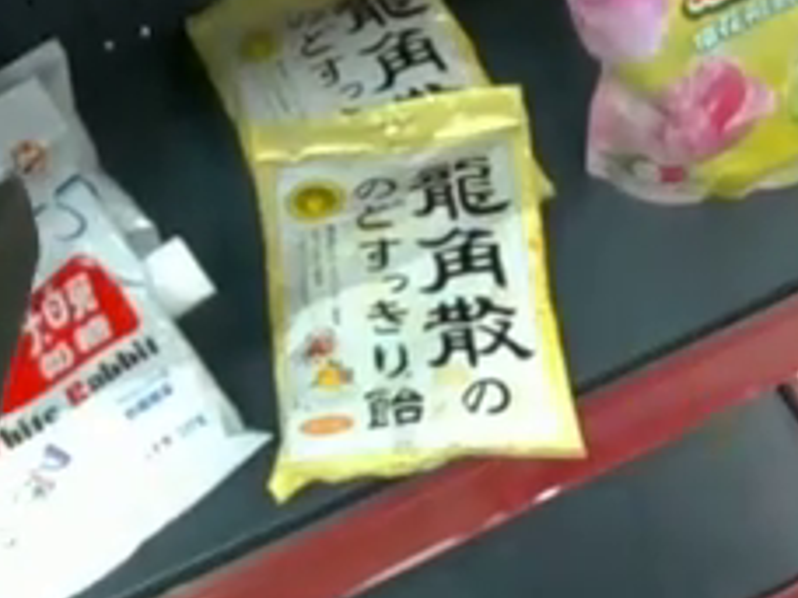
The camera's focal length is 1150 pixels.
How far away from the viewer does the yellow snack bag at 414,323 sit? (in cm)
49.8 cm
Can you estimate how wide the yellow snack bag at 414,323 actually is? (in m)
0.122 m
